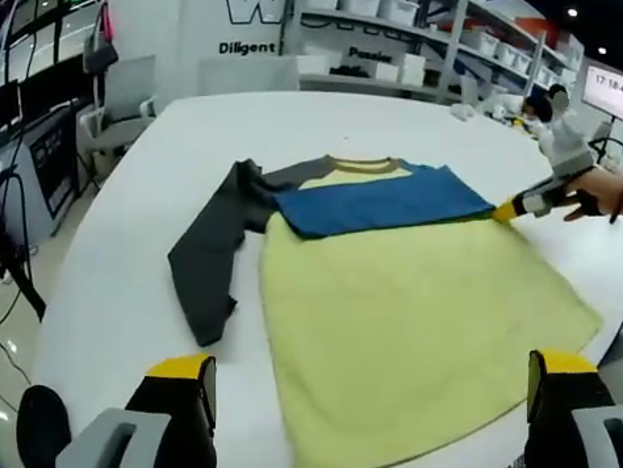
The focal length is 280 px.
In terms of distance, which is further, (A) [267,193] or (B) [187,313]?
(A) [267,193]

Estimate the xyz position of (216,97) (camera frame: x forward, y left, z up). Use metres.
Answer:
(0.898, 0.368, 0.488)

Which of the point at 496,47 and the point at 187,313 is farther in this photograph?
the point at 496,47

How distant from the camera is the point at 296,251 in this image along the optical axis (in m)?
0.286

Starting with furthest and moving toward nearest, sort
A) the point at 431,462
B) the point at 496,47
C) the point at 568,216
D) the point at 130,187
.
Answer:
the point at 496,47
the point at 130,187
the point at 568,216
the point at 431,462

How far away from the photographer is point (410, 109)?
954mm

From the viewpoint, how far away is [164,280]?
0.801 ft

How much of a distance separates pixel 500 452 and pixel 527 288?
201 mm

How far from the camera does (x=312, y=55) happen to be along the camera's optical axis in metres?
1.880

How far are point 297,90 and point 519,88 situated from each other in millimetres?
3735

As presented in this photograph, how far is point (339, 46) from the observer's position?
92.29 inches

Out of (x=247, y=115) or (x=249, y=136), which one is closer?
(x=249, y=136)

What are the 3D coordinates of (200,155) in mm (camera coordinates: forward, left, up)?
(474, 209, 141)

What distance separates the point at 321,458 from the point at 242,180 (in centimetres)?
30.9

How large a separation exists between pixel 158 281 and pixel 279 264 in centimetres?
12.5

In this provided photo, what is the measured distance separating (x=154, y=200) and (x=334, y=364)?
324 millimetres

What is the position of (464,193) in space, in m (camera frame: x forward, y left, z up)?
(0.398, -0.245, 0.066)

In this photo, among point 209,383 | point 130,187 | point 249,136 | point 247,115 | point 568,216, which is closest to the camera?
point 209,383

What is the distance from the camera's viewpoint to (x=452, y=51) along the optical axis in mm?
1965

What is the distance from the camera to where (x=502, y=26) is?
79.58 inches

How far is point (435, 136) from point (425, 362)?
0.676 meters

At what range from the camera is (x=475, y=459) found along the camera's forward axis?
0.119 metres

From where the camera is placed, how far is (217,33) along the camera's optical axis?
76.87 inches
